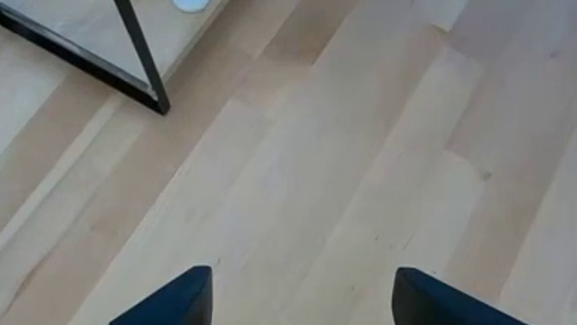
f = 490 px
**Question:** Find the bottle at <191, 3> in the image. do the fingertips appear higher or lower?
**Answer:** Lower

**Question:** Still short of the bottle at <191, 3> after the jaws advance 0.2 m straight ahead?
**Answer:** Yep

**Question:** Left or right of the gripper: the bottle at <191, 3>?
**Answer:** left

